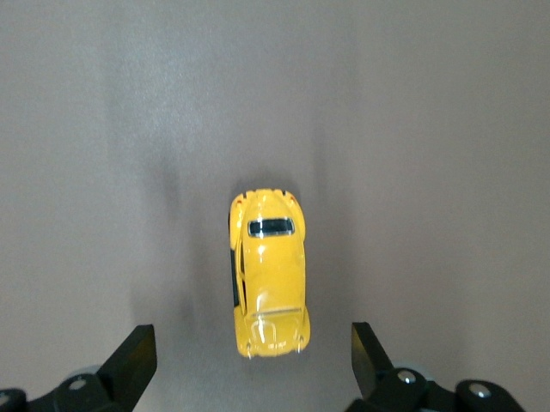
### At what distance from the camera does the point at <47, 103> appear?
Depth: 19.7 cm.

### At what distance from the camera does the point at <237, 335> appear?
Depth: 21.0 cm.

### At what distance from the camera does the car at pixel <269, 273> appear?
Depth: 19.4 cm.

